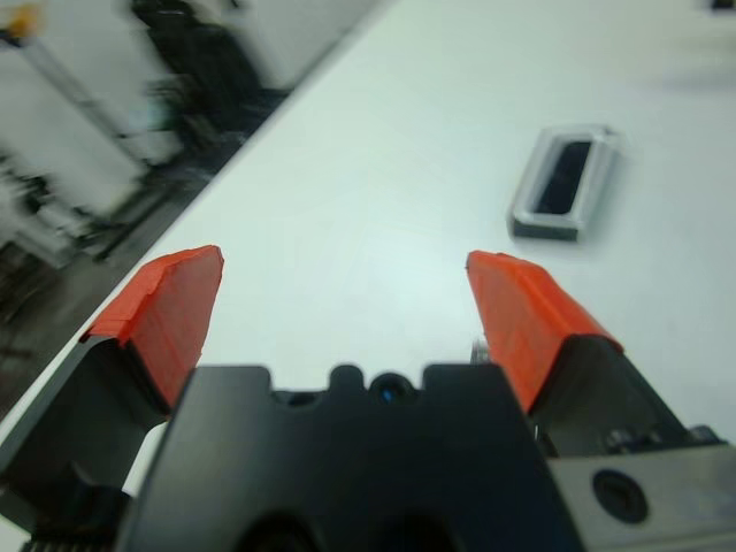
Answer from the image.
depth reading for the desk at (380, 173):
41.5 centimeters.
depth at the spot at pixel (306, 40):
247.9 centimeters.
camera-to-spot at pixel (625, 319) distance:
20.4 centimeters.
the spot at pixel (146, 283) distance to camera:
8.7 centimeters.
depth to the spot at pixel (181, 120):
182.2 centimeters.
